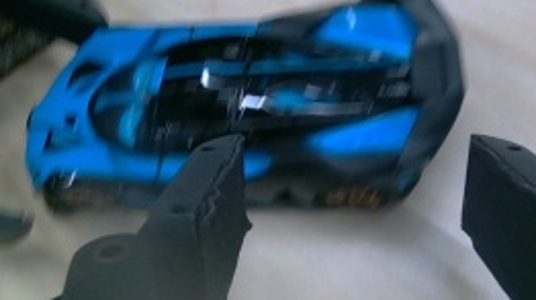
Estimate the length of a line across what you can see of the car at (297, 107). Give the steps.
Physical span ~ 14.4 cm
Edges: (24, 157), (463, 78)
Span in pixels = sqrt((463 - 24)**2 + (157 - 78)**2) = 446 px
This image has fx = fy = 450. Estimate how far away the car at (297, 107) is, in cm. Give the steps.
Distance = focal length * physical span / span in pixels = 450 * 14.4 / 446 = 14.5 cm
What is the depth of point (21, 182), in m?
0.17
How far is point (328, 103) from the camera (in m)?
0.13
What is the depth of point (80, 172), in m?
0.14
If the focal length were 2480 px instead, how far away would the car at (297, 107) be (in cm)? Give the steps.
Distance = focal length * physical span / span in pixels = 2480 * 14.4 / 446 = 80.1 cm
